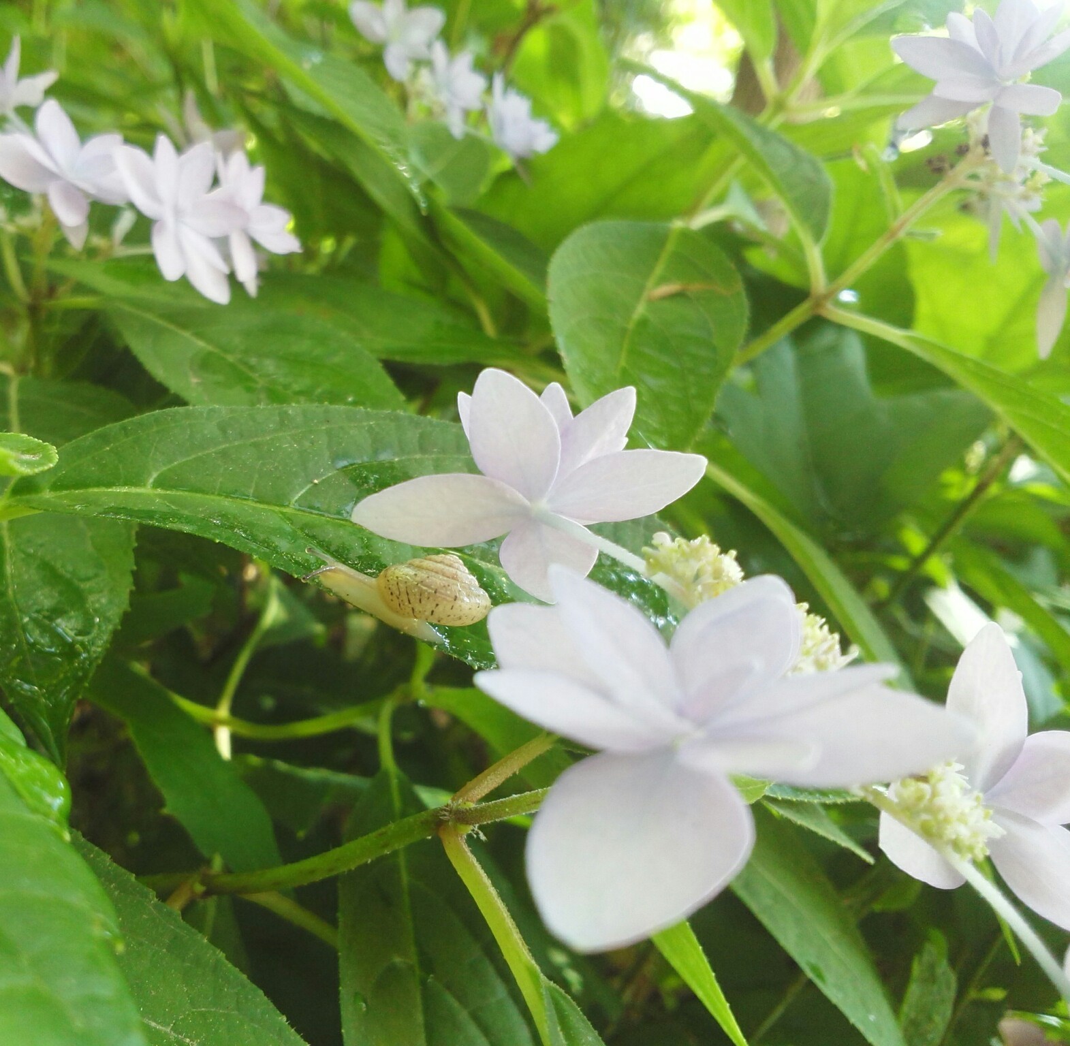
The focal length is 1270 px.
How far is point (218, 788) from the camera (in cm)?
19.1
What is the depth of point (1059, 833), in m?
0.136
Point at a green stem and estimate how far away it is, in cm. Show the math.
Position in the image: (353, 849)
Endpoints: (154, 888), (543, 795)
Size in the image = sqrt((543 - 154)^2 + (888 - 795)^2) = 400 px
True size: about 4.7 cm
Distance from the camera = focal length * true size / size in the image = 1270 * 4.7 / 400 = 14.9 cm
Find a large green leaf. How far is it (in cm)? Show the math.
Position in the image: (648, 320)
Endpoints: (595, 224), (702, 427)
Size in the image = sqrt((702 - 595)^2 + (427 - 224)^2) = 229 px
True size: about 3.7 cm
Distance from the camera = focal length * true size / size in the image = 1270 * 3.7 / 229 = 20.5 cm
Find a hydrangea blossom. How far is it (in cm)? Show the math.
Position in the image: (680, 742)
Endpoints: (543, 802), (955, 717)
Size in the image = sqrt((955 - 543)^2 + (802 - 717)^2) = 421 px
True size: about 3.4 cm
Distance from the camera = focal length * true size / size in the image = 1270 * 3.4 / 421 = 10.3 cm
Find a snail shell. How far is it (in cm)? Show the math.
Position in the image: (434, 590)
Endpoints: (376, 580), (489, 603)
Size in the image = sqrt((489 - 376)^2 + (603 - 580)^2) = 115 px
True size: about 1.2 cm
Distance from the camera = focal length * true size / size in the image = 1270 * 1.2 / 115 = 13.3 cm
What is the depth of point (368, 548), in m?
0.145
